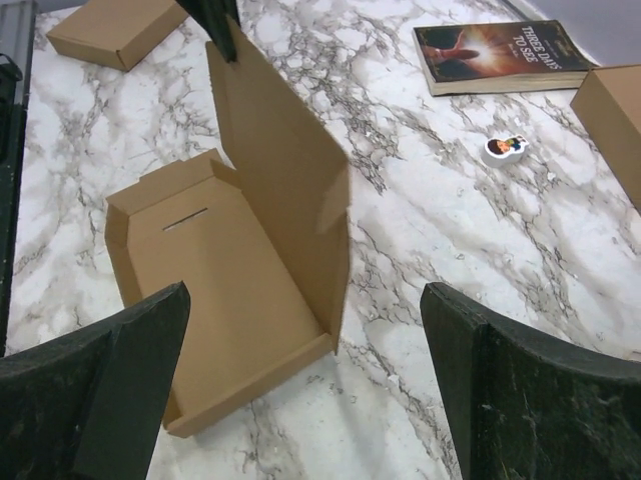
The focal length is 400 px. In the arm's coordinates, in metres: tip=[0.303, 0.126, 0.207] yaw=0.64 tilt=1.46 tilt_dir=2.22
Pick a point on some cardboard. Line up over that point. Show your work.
Cardboard: pixel (606, 104)
Going straight down, the gripper lands at: (316, 399)
Gap right in the picture ≈ 0.316 m
Gap up in the picture ≈ 0.284 m
Picture right, in the arm's axes = (cos(yaw), sin(yaw)) = (cos(0.64), sin(0.64)) = (0.802, 0.597)
Picture up, in the arm's axes = (-sin(yaw), cos(yaw)) = (-0.597, 0.802)
Move = gap right · picture right + gap up · picture up = 0.316 · (0.802, 0.597) + 0.284 · (-0.597, 0.802) = (0.084, 0.416) m
Target = tip + move = (0.303, 0.126) + (0.084, 0.416) = (0.387, 0.542) m
Distance to move = √(0.084² + 0.416²) = 0.424 m
Lined up to begin with (within 0.02 m)? 0.424 ≥ 0.02, so no
